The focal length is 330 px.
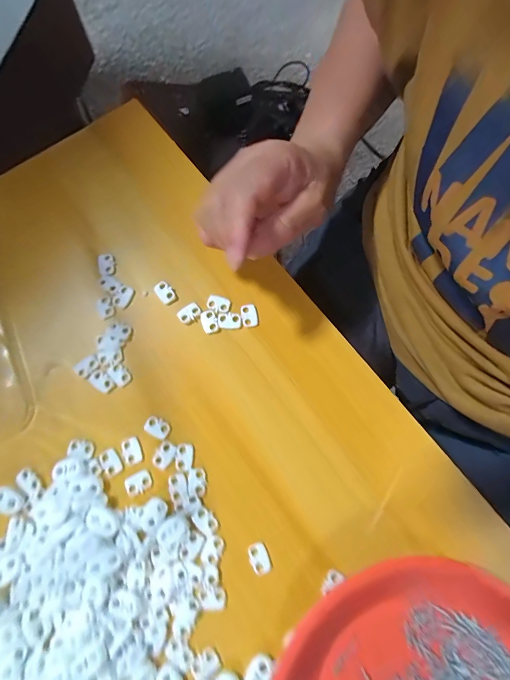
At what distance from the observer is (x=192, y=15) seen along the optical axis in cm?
102.8

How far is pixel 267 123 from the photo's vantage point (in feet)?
1.948

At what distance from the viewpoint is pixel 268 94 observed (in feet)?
1.852

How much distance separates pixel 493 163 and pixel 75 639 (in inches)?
14.64

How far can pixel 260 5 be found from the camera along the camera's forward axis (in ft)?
3.486

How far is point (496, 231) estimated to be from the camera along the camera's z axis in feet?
0.627

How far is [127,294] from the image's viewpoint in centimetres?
26.9

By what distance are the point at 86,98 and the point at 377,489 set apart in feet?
4.221

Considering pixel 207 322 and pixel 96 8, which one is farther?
pixel 96 8

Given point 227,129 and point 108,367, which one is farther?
point 227,129

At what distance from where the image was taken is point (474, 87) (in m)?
0.175

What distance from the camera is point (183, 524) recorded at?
230 millimetres

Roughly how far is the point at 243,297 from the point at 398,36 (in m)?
0.217

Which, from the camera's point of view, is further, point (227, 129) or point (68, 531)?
point (227, 129)

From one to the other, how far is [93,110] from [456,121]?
1.233m

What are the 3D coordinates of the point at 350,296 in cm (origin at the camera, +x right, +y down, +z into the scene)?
(11.5, -5.2, 40.0)

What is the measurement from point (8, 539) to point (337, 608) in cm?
22.6

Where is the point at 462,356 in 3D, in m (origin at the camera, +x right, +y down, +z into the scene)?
(0.157, 0.013, 0.251)

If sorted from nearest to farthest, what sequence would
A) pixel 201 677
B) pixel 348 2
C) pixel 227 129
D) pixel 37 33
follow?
pixel 201 677 < pixel 348 2 < pixel 227 129 < pixel 37 33

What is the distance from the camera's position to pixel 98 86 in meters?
1.016

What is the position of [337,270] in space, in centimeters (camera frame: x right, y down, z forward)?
(9.7, -8.2, 38.8)

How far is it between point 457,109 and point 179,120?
0.528m

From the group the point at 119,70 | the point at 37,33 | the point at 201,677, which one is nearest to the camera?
the point at 201,677
